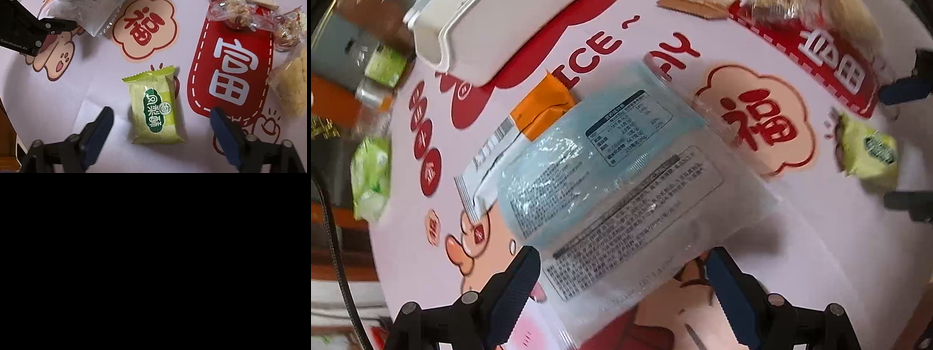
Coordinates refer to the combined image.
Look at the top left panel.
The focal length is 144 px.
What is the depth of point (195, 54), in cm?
14.6
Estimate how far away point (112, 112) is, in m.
0.11
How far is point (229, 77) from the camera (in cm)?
13.4
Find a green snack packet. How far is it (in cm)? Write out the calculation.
Location: (154, 107)
Edges: (131, 108), (175, 103)
Apparent span = √((175 - 131)² + (108 - 103)²) = 44 px
Real span ≈ 3.8 cm
Distance from the camera = focal length × real span / apparent span = 144 × 3.8 / 44 = 12.4 cm
